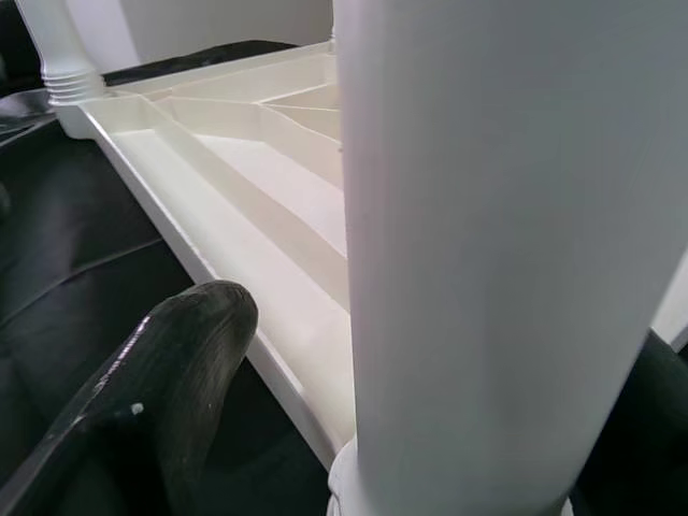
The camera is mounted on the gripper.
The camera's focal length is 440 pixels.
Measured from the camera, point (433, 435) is 5.9 centimeters away.
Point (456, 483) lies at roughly 6.0 centimeters from the camera.
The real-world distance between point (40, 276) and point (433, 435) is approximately 26.4 centimeters.
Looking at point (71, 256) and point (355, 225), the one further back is point (71, 256).
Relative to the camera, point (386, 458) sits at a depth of 6.5 centimeters.
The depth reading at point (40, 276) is 24.7 centimeters.
